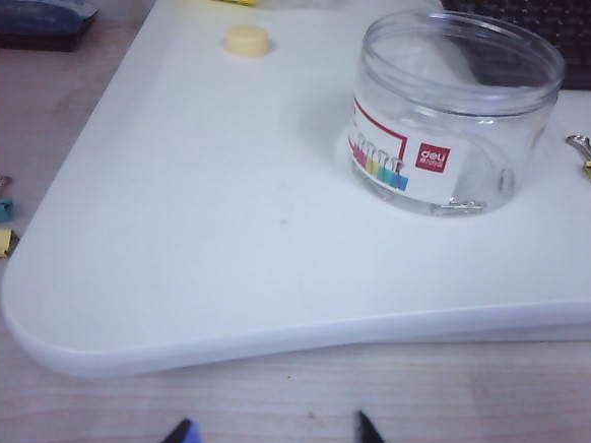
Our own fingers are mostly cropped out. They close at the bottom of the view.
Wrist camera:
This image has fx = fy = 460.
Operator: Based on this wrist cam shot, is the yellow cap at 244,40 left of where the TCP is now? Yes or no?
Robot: yes
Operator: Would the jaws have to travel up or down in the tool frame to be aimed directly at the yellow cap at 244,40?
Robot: up
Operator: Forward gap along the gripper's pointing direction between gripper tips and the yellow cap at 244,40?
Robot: ~31.9 centimeters
